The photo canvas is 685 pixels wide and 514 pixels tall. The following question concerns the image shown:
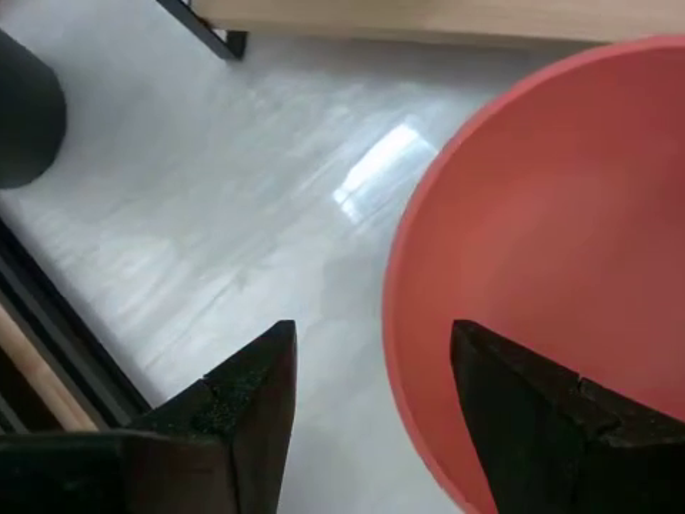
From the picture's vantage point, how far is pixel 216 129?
250 millimetres

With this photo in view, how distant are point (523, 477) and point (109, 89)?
0.276 metres

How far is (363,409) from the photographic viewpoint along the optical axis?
241 millimetres

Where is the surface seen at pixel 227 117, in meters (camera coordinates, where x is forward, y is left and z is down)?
(0.249, 0.062, -0.075)

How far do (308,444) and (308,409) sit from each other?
19 mm

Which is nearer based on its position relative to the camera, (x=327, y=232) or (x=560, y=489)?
(x=560, y=489)

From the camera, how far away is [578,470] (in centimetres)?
6.0

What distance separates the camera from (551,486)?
67 mm

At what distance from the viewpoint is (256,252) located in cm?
24.9

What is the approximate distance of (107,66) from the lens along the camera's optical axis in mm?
256

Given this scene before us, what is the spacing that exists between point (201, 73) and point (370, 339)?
0.169 metres

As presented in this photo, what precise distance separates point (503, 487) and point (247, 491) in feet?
0.150

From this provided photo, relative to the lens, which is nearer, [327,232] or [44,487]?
[44,487]

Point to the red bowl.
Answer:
(585, 243)

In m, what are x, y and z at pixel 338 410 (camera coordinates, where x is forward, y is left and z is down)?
(0.243, 0.002, 0.081)

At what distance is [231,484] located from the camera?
0.059 m

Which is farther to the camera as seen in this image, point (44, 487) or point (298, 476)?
point (298, 476)

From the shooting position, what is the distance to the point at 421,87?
23.4cm
